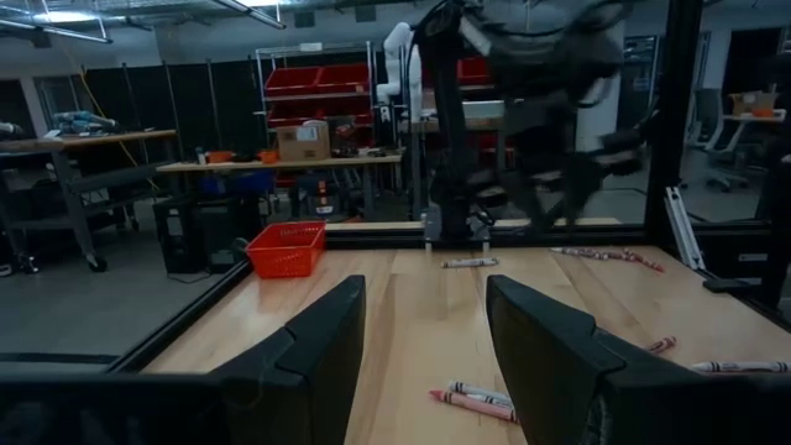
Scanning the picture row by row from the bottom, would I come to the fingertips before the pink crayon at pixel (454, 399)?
No.

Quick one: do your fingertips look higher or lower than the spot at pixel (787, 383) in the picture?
Higher.

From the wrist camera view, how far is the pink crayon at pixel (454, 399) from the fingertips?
About 11.8 in.

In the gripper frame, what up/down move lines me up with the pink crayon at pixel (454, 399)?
Down 8.7 in.

